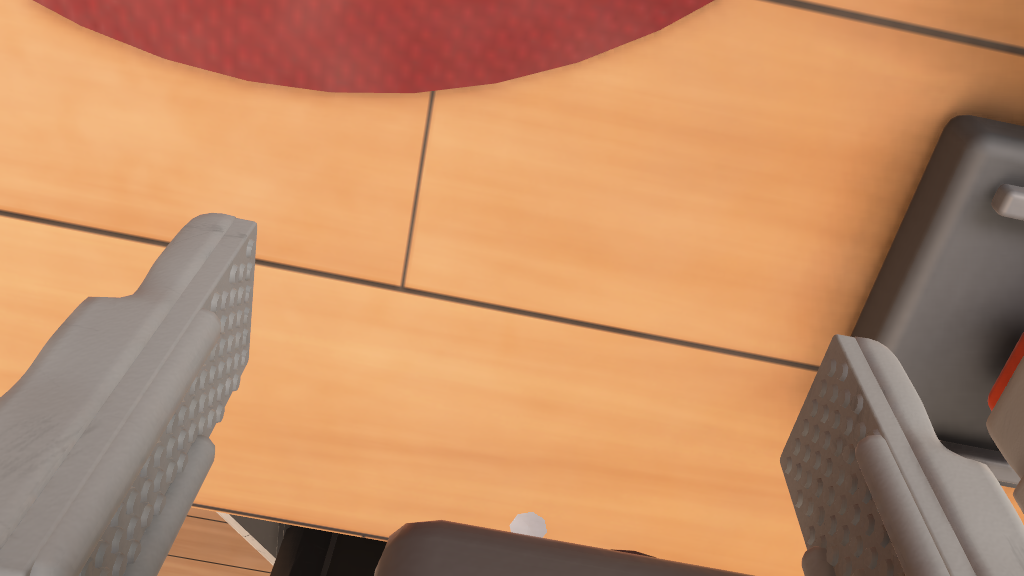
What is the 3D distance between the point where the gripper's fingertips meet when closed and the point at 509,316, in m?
0.169

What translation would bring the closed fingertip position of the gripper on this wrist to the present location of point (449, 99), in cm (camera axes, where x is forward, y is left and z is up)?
(13.1, 2.3, 6.9)

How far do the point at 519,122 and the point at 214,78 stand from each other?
9.6 cm

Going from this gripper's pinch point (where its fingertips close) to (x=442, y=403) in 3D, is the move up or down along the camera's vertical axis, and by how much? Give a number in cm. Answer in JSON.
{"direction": "down", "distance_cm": 3.3}

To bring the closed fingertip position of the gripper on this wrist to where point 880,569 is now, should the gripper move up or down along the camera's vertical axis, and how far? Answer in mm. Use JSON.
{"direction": "down", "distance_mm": 27}

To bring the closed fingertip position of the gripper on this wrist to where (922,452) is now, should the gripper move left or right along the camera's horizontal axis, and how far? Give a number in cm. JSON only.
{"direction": "right", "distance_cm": 5.2}

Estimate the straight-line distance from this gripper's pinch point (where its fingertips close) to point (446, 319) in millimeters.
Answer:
173

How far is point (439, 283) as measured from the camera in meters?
0.322

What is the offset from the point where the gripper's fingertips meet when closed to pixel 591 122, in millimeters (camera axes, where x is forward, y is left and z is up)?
(133, -21, 62)

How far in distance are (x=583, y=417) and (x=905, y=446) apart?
8.75 inches

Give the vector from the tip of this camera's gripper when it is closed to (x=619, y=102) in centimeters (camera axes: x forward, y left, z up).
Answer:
(12.9, -2.9, 6.7)

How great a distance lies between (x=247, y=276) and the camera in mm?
147

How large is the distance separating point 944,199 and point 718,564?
0.181 m

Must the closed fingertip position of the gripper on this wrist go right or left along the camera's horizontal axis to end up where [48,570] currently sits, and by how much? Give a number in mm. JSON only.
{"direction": "left", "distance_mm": 46}

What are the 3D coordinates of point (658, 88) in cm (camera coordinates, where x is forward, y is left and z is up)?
(28.5, -4.5, 6.1)

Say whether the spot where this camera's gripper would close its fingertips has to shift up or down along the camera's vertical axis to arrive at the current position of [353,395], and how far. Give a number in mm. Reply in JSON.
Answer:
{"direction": "down", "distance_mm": 30}

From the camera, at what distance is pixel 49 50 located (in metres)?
0.287

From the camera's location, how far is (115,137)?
0.301 metres

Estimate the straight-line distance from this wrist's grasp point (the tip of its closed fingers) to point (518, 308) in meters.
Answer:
0.168

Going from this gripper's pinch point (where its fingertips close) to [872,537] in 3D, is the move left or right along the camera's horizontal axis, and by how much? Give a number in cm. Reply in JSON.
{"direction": "right", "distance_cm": 4.6}
